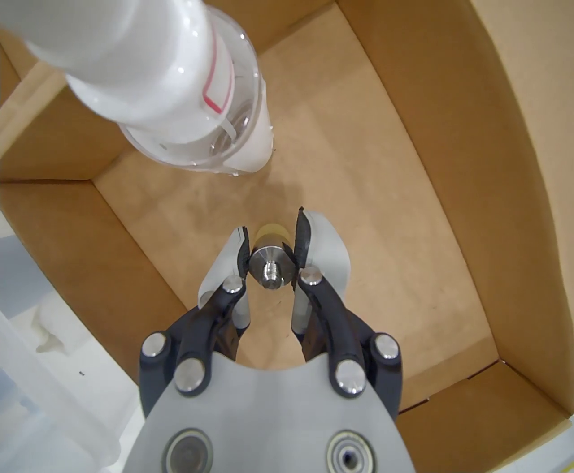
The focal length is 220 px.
1. What's the z-distance of the spot at pixel (322,45) from the camera in m?
~0.128 m.
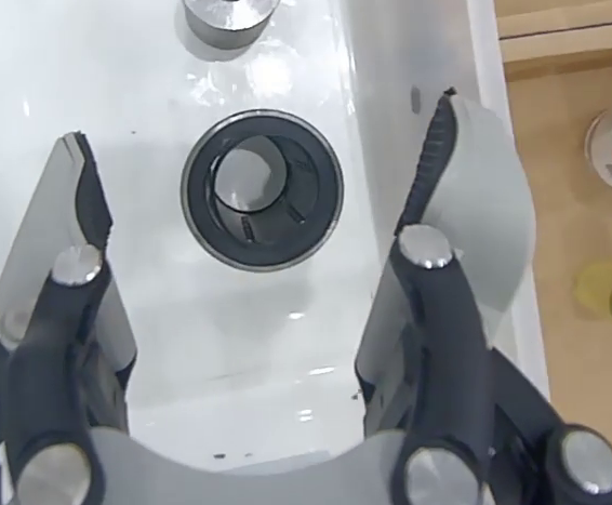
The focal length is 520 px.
2. What's the z-distance of the spot at pixel (252,456) from the camera in m?
~0.262 m.
